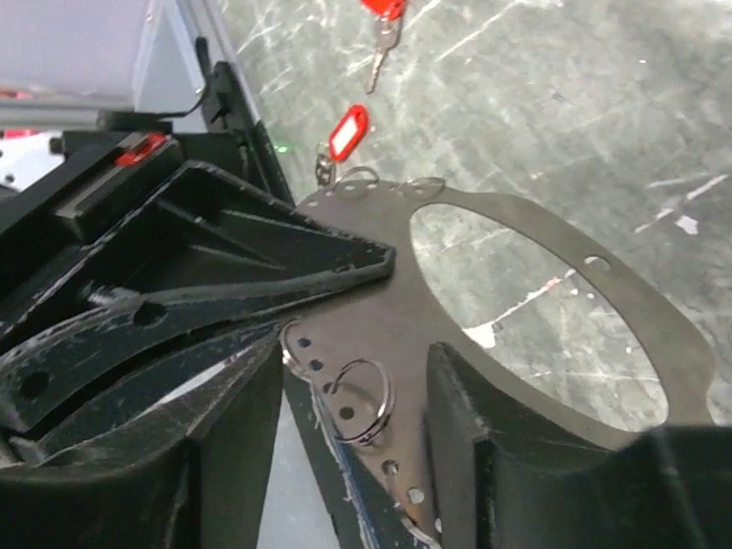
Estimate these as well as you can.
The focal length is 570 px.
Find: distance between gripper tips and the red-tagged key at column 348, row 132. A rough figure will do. 0.27 m
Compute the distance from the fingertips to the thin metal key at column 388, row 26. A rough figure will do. 0.26 m
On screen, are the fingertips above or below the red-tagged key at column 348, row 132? below
